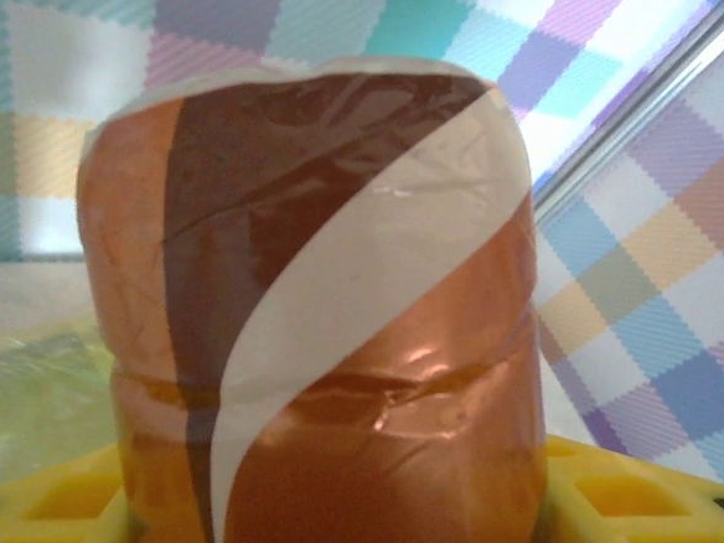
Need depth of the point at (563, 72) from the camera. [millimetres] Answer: 559 millimetres
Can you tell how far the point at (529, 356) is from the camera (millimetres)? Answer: 69 millimetres
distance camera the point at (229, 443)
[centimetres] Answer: 6 centimetres
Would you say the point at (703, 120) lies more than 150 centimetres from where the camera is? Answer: No
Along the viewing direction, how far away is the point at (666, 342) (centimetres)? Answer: 66 centimetres
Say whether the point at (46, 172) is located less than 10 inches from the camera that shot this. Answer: No
